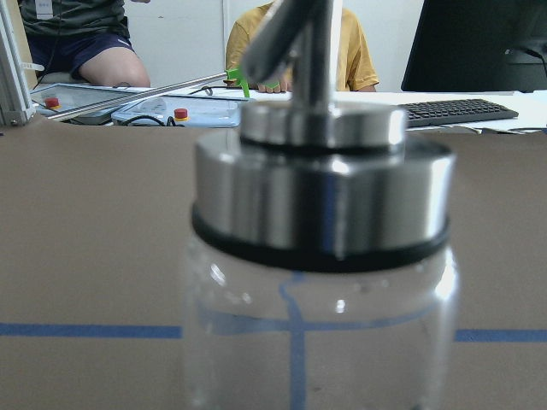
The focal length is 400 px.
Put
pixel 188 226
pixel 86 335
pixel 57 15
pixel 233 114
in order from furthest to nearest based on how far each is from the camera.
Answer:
1. pixel 57 15
2. pixel 233 114
3. pixel 188 226
4. pixel 86 335

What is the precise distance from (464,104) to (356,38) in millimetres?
579

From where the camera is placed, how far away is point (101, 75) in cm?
136.7

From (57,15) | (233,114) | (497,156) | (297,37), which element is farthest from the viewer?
(57,15)

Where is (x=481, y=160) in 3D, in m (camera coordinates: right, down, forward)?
(0.272, -0.057, 0.520)

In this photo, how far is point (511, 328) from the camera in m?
0.261

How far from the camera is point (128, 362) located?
22.9 centimetres

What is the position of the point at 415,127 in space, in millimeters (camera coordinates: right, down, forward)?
(338, -182, 945)

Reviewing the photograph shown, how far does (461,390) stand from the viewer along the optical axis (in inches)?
8.61

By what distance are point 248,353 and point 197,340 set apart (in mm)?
34

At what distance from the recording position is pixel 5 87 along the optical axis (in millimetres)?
536

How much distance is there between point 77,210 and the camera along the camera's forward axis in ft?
1.244

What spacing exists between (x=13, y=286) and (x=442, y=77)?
0.687m

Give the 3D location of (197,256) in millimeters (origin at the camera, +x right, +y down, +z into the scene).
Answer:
(-62, 42, 314)

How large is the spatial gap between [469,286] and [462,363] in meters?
0.078

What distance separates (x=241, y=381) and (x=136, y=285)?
0.114 metres

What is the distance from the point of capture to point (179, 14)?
7.343ft

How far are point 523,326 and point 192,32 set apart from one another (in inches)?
93.58

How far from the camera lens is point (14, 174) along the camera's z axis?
1.449 ft

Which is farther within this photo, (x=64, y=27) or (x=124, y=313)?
(x=64, y=27)

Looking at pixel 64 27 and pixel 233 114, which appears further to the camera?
pixel 64 27

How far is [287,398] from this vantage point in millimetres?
209

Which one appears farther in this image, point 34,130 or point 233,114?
point 233,114
